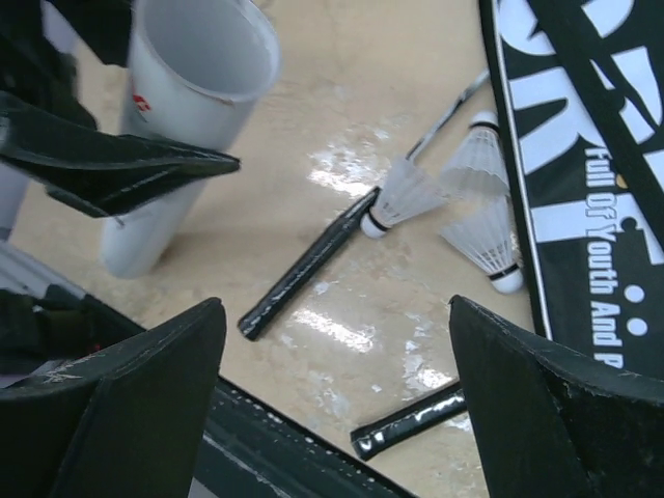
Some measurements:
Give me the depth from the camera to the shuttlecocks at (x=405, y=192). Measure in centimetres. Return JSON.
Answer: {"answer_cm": 35}
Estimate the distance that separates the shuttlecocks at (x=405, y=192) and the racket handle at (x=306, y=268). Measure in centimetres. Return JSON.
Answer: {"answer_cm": 13}
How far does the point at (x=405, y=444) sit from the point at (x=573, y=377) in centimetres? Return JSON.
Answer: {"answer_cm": 34}
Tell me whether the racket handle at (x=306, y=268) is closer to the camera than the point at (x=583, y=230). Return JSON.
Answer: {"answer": false}
